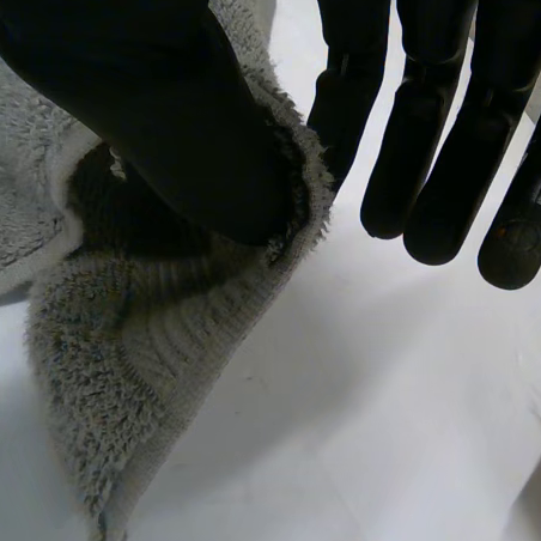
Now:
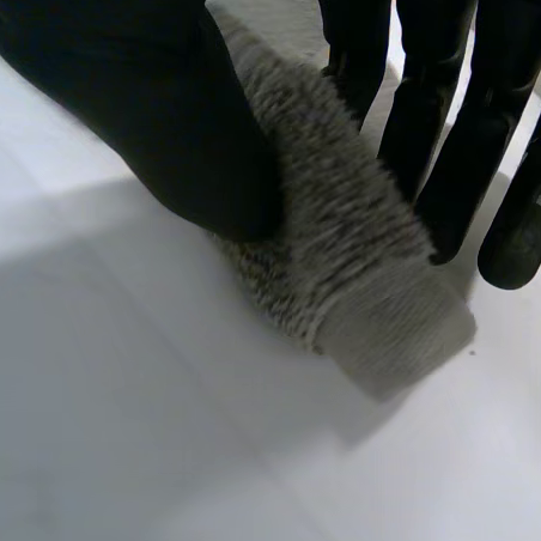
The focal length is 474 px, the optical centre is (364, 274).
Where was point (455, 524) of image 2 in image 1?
[426, 536]
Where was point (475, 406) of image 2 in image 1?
[453, 468]
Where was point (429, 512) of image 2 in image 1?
[412, 527]
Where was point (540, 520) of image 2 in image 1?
out of view
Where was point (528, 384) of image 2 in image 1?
[494, 458]
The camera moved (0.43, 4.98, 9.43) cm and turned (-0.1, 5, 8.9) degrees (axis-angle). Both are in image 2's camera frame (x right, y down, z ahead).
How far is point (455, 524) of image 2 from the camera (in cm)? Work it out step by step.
In image 1: (426, 536)
Lens distortion: small
Without the rotation = (426, 536) rotated by (0.1, -5, -8.9) degrees = (424, 523)
Parallax in x = 424 - 455 = -31 px
Pixels from centre = 424 - 364 = 60 px
Depth = (focal length * move right - pixels from centre * move ahead) / parallax = (474 * 0.43 - 60 * 9.43) / (-31) = (203.82 - 565.8) / (-31) = -361.98 / (-31) = 11.7 cm
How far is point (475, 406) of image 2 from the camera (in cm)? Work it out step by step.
In image 1: (453, 468)
Lens distortion: small
Without the rotation = (453, 468) rotated by (0.1, -5, -8.9) degrees = (439, 451)
Parallax in y = 451 - 406 = 45 px
Pixels from centre = 451 - 274 = 177 px
Depth = (focal length * move down - pixels from centre * move ahead) / parallax = (474 * 4.98 - 177 * 9.43) / 45 = (2360.52 - 1669.11) / 45 = 691.41 / 45 = 15.4 cm
